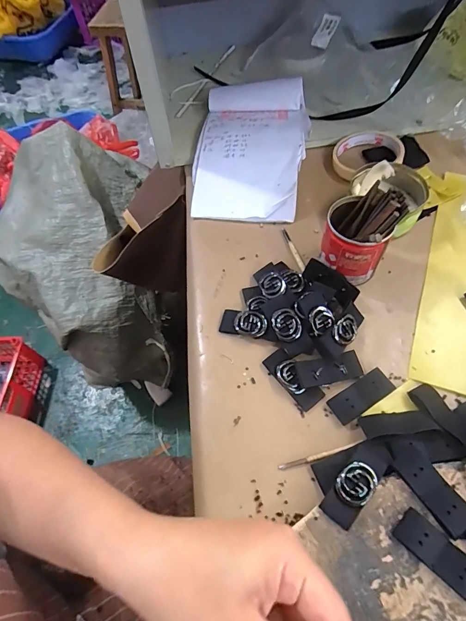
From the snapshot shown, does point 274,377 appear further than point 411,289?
No

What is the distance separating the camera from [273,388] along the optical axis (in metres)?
0.346

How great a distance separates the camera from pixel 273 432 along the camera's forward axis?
0.324 meters

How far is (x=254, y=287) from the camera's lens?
1.322ft

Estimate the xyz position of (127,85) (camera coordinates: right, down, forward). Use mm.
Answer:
(-601, -1288, 2094)

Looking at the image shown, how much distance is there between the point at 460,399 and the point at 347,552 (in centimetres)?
16.9

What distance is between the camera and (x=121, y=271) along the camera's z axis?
2.228 feet

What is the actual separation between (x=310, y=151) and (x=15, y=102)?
2432mm

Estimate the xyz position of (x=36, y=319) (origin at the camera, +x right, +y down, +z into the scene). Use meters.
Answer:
(-0.678, 0.031, 1.263)

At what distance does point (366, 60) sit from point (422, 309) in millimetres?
393

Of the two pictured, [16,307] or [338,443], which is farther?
[16,307]

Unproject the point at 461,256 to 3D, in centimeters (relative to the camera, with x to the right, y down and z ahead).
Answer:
(25.6, -6.1, 41.2)

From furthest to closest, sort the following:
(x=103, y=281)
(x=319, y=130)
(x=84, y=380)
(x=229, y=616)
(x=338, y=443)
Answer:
(x=84, y=380), (x=103, y=281), (x=319, y=130), (x=338, y=443), (x=229, y=616)

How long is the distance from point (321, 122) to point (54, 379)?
1048mm

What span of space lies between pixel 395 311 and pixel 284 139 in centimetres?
28.3

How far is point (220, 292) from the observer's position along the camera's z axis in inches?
15.77

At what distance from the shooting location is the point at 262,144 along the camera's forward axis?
502 millimetres

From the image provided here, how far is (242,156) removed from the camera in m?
0.494

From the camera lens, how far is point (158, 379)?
972 millimetres

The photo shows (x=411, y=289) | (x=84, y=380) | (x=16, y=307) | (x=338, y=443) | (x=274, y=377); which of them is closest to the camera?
(x=338, y=443)

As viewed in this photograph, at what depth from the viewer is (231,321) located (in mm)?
377

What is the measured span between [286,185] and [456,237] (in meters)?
0.208

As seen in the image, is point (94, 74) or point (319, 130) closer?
point (319, 130)
